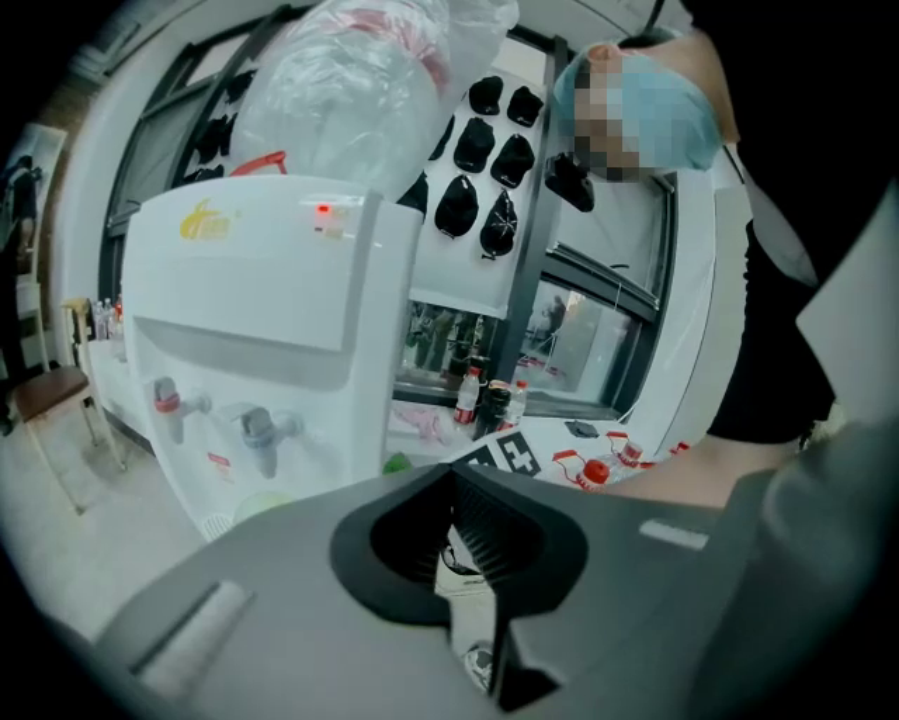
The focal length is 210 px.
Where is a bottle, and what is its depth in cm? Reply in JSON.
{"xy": [467, 404], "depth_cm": 68.9}
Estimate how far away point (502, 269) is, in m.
0.766
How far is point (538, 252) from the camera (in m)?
0.683
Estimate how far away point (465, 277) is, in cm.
77.1
